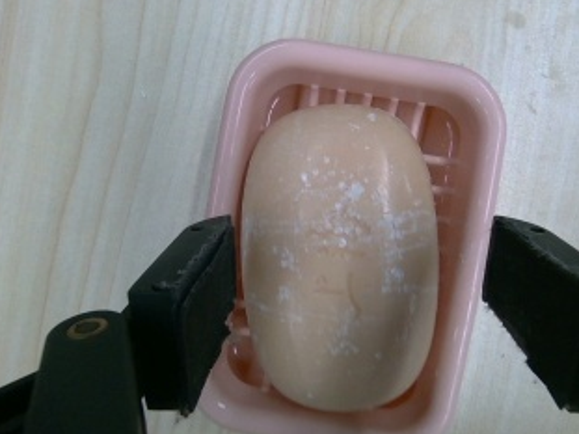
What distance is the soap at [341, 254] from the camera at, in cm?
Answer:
8.9 cm
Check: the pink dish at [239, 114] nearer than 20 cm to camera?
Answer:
Yes
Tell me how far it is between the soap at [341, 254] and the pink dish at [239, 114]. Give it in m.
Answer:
0.064 m
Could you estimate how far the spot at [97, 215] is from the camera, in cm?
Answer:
16.3 cm
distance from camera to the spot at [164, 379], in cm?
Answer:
7.1 cm
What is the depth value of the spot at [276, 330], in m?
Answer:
0.095 m
